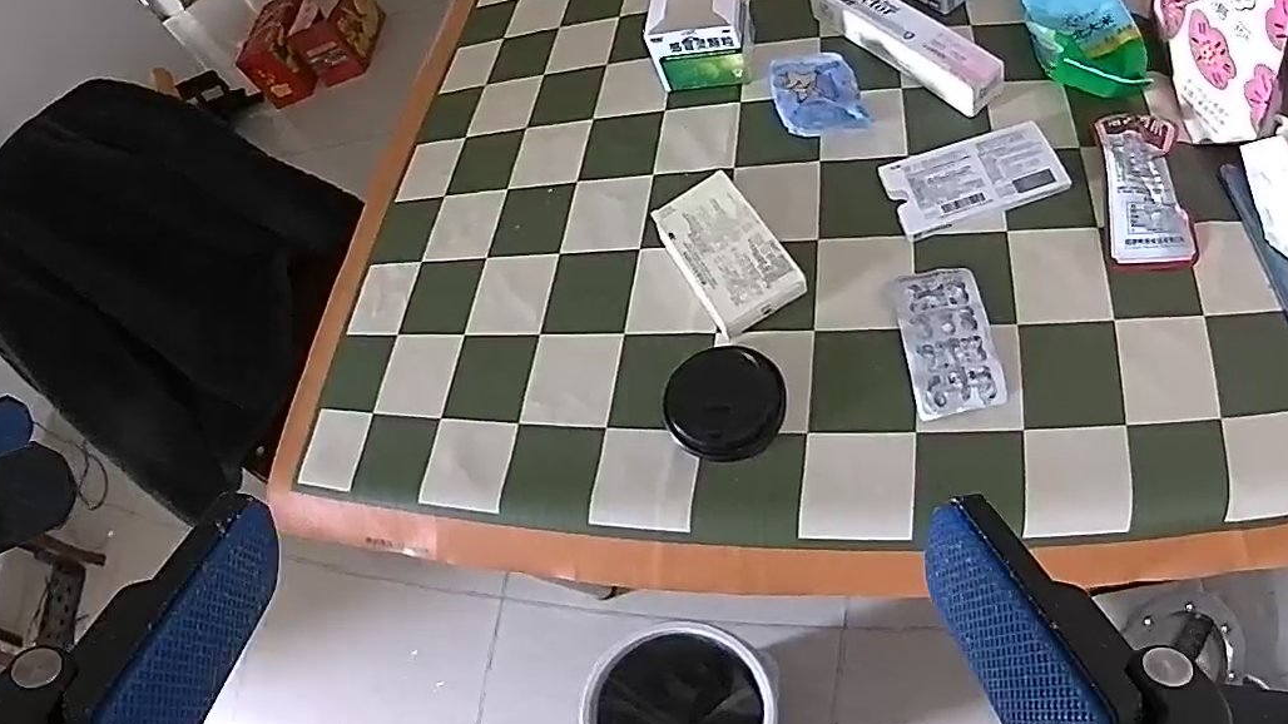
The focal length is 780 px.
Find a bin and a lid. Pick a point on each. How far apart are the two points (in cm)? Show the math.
Bin: at (682, 712), depth ≈ 103.1 cm
Lid: at (723, 402), depth ≈ 54.5 cm
Gap across the image ≈ 56.5 cm
Depth gap = 103.1 − 54.5 = 48.6 cm
Distance = √(gap across the image² + depth gap²) = √(56.5² + 48.6²) = 74.5 cm
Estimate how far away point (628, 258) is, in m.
0.667
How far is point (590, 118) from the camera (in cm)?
78.0
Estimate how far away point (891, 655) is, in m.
1.030
